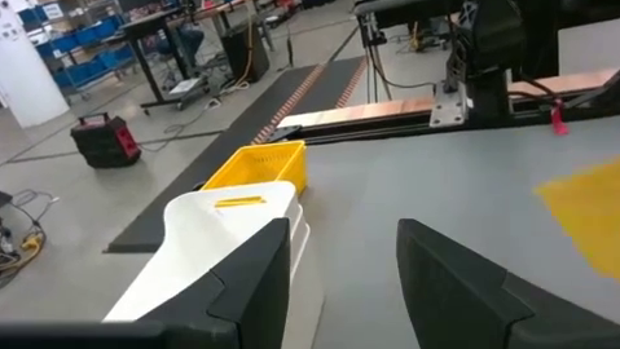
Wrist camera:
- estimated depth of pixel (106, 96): 17.0 ft
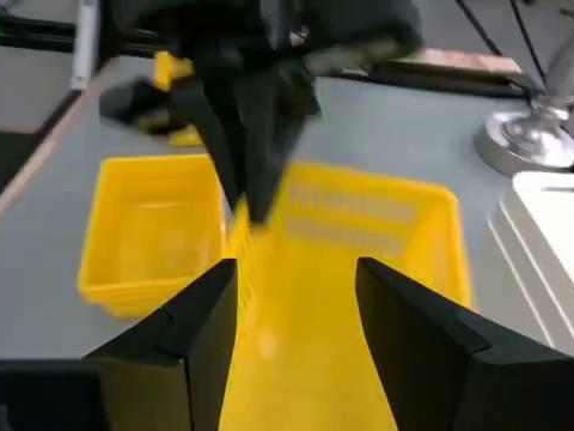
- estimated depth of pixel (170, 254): 1.3 ft
